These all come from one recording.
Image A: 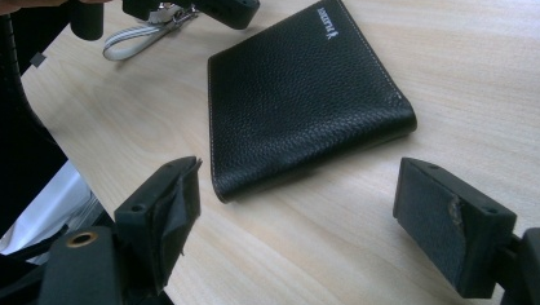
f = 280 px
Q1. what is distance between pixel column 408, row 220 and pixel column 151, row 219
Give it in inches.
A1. 3.0in

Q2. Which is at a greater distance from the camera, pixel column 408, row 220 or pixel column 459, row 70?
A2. pixel column 459, row 70

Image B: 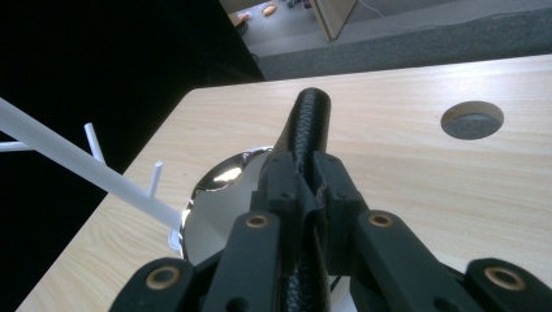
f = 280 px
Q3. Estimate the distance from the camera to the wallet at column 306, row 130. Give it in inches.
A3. 5.8in

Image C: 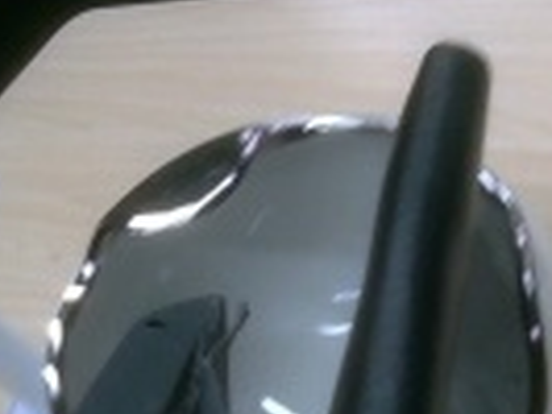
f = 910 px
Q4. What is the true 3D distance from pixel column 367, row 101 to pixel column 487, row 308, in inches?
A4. 9.4in

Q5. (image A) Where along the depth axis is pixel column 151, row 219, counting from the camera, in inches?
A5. 2.5in

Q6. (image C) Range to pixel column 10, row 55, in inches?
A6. 49.2in

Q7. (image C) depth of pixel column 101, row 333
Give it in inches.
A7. 9.2in

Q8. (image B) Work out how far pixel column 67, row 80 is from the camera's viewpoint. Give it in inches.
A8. 34.3in

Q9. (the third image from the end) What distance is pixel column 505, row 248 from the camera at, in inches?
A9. 2.5in

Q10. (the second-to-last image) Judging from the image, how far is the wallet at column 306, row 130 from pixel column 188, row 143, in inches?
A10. 15.7in

